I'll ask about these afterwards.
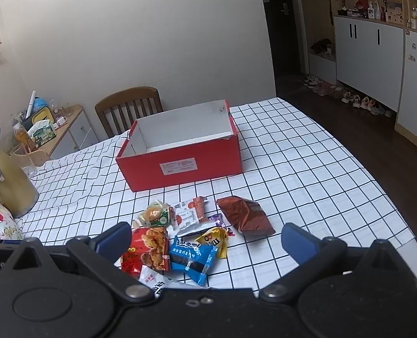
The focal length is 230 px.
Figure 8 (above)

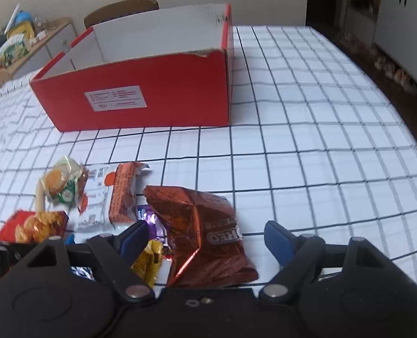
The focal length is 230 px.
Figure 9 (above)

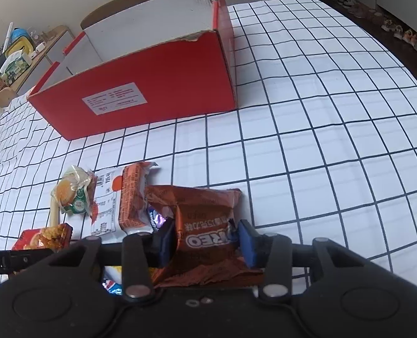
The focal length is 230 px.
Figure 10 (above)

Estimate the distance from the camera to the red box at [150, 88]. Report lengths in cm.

23.9 centimetres

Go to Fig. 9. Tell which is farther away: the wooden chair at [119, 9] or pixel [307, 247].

the wooden chair at [119, 9]

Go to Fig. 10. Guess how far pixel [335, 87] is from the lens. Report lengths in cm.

24.7 centimetres

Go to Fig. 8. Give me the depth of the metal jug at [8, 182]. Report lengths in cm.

53.9 centimetres

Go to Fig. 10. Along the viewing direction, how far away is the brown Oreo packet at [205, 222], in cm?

13.1 centimetres

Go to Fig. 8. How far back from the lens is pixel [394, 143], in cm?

153.8 centimetres

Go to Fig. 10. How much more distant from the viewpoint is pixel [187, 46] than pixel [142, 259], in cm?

11.6 centimetres

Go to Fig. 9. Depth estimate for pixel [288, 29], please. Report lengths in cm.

48.0 centimetres

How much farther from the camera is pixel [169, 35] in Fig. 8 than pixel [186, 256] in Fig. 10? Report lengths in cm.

107.7 centimetres

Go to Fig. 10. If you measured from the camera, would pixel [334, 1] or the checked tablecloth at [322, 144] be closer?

the checked tablecloth at [322, 144]

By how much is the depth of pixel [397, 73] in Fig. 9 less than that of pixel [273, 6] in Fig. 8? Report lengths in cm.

92.9 centimetres

